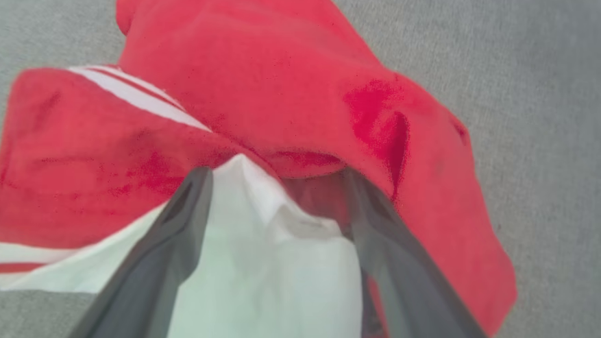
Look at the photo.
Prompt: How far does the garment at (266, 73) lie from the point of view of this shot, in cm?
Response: ~10.7 centimeters.

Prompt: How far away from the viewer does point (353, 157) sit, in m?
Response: ~0.094 meters.

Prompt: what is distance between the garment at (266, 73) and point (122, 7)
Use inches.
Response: ~5.0 inches.

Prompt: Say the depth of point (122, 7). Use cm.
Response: ~17.6 centimeters.

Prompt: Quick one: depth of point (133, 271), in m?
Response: ~0.069 meters.

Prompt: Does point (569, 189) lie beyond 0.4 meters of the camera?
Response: No.

